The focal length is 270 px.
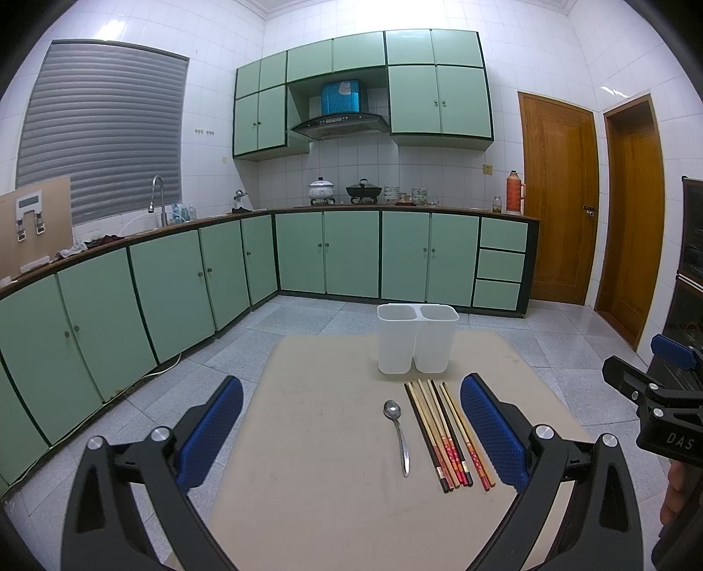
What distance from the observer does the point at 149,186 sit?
1.419m

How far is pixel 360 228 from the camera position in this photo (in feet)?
6.479

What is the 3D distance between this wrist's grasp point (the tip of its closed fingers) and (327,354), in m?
0.458

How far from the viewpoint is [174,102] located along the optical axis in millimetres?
1358

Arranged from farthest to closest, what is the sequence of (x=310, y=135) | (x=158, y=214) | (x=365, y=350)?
(x=310, y=135)
(x=158, y=214)
(x=365, y=350)

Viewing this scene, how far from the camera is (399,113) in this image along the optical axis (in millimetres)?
1645

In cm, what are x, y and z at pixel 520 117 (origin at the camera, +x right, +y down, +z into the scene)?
(151.9, -163.1, 164.3)

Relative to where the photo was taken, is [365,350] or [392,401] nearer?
[392,401]

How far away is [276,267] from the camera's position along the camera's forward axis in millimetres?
2310

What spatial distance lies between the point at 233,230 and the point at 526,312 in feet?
7.833

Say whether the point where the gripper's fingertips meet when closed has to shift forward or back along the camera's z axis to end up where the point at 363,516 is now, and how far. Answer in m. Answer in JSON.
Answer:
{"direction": "forward", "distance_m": 0.105}

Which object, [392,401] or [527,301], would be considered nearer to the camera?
[392,401]

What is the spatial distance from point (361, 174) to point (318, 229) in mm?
746

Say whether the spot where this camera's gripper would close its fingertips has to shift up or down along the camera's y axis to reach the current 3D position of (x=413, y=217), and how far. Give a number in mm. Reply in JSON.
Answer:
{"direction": "up", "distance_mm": 617}

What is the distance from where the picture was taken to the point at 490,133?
1496 millimetres

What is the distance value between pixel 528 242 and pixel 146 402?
2.561 metres

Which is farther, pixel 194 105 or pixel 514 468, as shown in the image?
pixel 194 105

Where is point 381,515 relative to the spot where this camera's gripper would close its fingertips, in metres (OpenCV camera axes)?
(0.034, 0.217, 0.105)

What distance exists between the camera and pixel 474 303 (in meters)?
1.896

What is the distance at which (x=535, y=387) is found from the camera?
0.419 metres

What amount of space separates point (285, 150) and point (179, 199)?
107.8cm

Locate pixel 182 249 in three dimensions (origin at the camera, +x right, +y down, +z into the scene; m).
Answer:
(-0.963, -0.282, 1.291)

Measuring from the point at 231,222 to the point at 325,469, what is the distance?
5.770 feet

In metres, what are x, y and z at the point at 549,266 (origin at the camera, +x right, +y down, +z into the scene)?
(1.878, -0.309, 2.043)

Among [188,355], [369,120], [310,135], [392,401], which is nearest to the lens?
[392,401]

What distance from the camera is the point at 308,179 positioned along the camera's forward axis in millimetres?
2497

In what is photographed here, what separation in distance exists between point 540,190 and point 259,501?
270.1 centimetres
